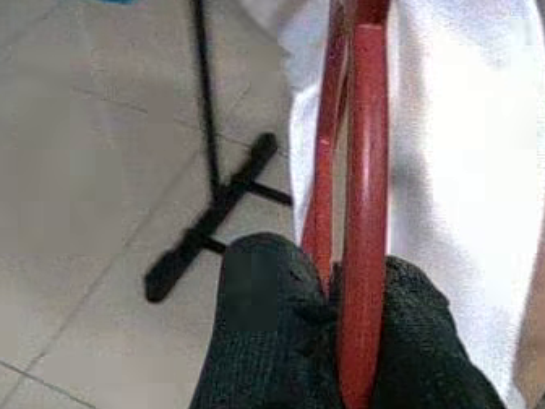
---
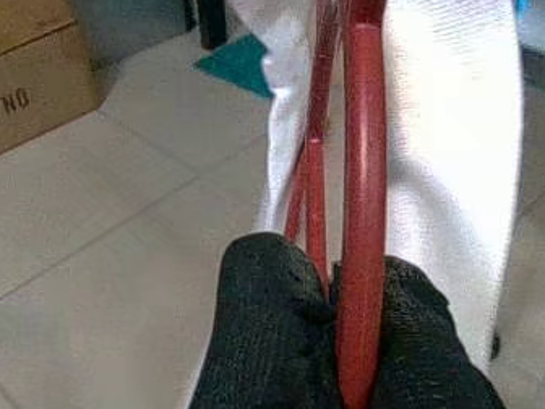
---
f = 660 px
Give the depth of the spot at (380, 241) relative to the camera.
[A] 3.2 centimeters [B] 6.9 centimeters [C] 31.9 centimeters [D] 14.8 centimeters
B
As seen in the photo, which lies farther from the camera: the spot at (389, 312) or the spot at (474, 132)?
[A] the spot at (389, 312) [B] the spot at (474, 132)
B
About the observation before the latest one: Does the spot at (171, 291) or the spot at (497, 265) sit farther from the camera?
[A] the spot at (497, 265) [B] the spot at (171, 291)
B
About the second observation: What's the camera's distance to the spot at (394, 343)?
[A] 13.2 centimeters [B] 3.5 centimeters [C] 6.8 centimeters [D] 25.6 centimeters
C
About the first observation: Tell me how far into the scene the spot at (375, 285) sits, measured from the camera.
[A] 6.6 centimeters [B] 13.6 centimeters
A
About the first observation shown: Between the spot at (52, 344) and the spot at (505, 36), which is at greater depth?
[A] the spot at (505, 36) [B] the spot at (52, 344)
B
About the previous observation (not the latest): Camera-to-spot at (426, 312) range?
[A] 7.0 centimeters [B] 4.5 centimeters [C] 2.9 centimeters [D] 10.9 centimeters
A
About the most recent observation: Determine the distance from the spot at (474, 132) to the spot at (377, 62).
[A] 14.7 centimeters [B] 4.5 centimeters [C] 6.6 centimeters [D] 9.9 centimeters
C
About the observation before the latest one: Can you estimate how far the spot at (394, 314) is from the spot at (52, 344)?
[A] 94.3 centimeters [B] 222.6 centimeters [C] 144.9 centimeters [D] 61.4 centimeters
A
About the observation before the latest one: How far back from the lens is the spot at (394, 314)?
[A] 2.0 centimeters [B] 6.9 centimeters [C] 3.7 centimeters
B
